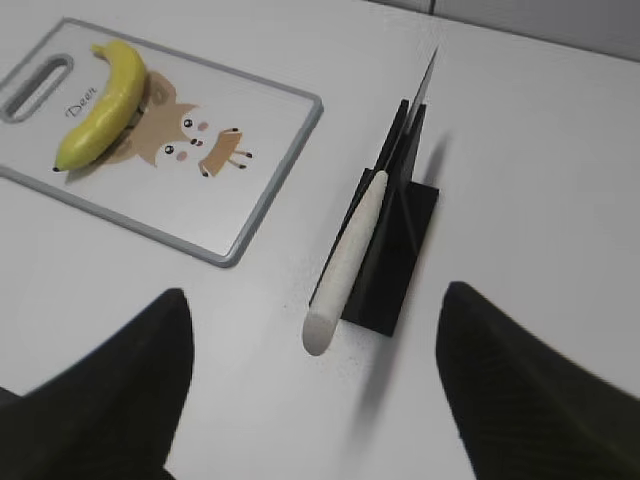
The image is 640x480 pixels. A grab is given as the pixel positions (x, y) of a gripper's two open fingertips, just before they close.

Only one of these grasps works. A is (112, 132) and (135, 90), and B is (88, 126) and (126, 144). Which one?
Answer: B

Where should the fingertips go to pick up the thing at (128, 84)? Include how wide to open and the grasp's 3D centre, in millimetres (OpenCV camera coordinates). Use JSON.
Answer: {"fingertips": [[99, 86], [164, 85]], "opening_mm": 75, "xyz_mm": [-216, -155, 563]}

